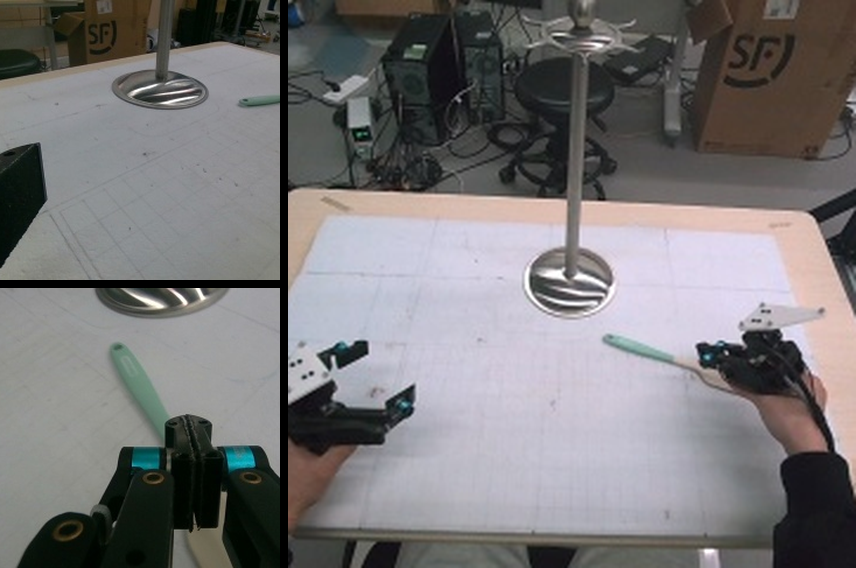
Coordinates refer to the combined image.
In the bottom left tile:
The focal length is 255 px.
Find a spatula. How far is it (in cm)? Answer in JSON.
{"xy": [138, 380], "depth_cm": 19.0}
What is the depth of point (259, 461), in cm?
7.8
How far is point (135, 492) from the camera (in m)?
0.06
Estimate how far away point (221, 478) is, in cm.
7.6
